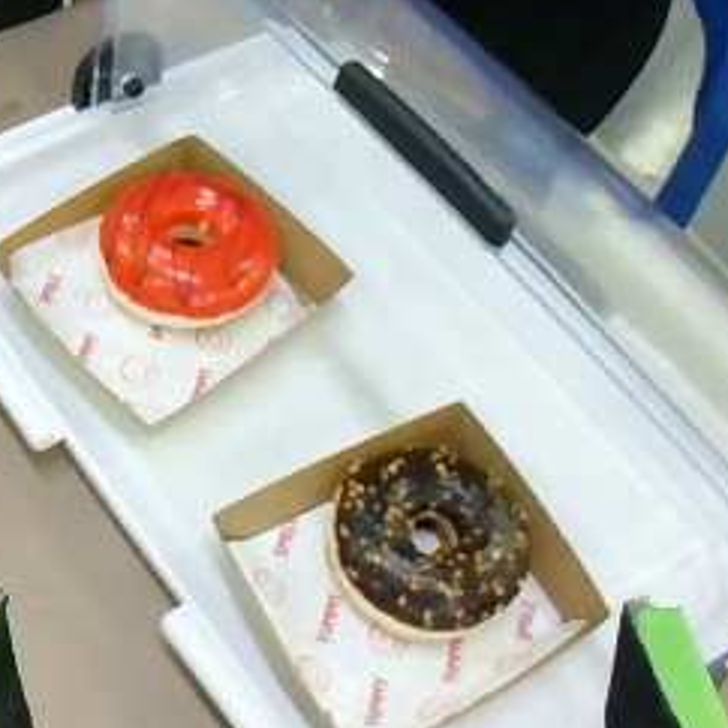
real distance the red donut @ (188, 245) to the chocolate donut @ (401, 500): 6.8 inches.
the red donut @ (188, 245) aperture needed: 3.5 inches.
